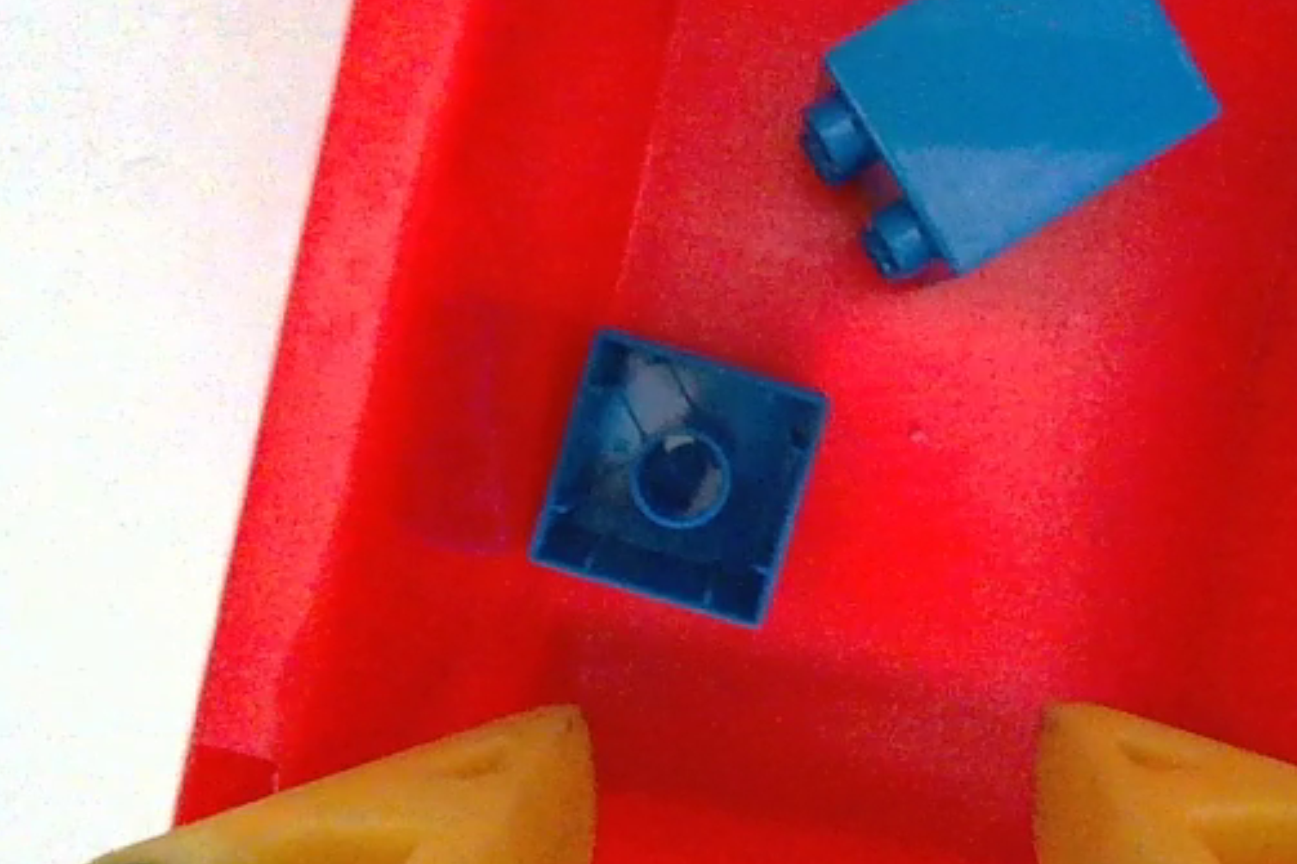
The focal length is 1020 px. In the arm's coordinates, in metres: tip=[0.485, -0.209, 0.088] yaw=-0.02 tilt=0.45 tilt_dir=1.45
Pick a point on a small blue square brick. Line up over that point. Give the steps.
Small blue square brick: pixel (676, 486)
Where the gripper would land: (792, 614)
Offset right in the image ≈ -0.015 m
Offset up in the image ≈ 0.021 m
Image right, in the arm's axes = (cos(yaw), sin(yaw)) = (cos(-0.02), sin(-0.02)) = (1.000, -0.020)
Image up, in the arm's axes = (-sin(yaw), cos(yaw)) = (0.020, 1.000)
Move = offset right × image right + offset up × image up = -0.015 × (1.000, -0.020) + 0.021 × (0.020, 1.000) = (-0.015, 0.021) m
New position = tip + move = (0.485, -0.209) + (-0.015, 0.021) = (0.470, -0.188) m
Length of the move = √((-0.015)² + 0.021²) = 0.026 m
Lined up before the move (within 0.02 m)? 0.026 ≥ 0.02, so no
